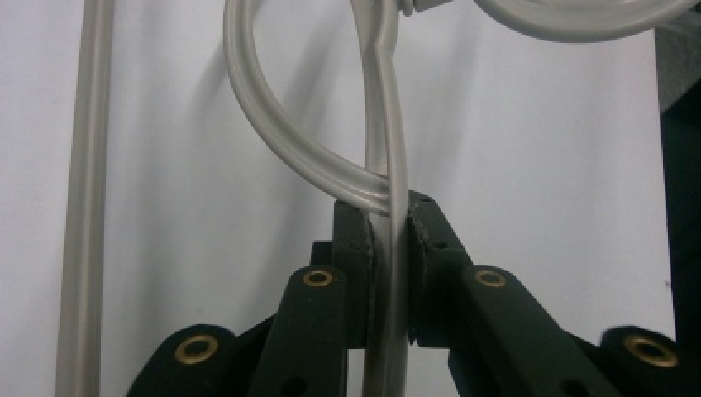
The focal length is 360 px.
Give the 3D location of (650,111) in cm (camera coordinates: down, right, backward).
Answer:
(-4.3, 14.6, -17.4)

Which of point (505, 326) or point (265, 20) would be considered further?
point (265, 20)

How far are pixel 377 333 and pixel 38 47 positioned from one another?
0.619 ft

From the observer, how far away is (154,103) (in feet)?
0.499

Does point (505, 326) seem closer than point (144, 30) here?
Yes

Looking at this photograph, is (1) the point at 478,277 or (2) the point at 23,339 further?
(2) the point at 23,339

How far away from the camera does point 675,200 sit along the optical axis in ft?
0.808

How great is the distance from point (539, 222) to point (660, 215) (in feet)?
0.184

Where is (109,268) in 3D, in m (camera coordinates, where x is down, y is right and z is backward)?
(0.025, -0.086, -0.127)

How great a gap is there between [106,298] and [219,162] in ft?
0.204

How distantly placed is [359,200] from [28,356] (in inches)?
4.74

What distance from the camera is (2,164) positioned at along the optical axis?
0.452ft

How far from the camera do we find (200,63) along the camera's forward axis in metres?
0.161

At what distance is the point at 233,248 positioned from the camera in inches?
5.27

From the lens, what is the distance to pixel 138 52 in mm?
160

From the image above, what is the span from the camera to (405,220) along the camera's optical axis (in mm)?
91

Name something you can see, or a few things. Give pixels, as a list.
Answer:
- hanger (273, 124)

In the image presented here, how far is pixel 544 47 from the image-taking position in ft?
0.597
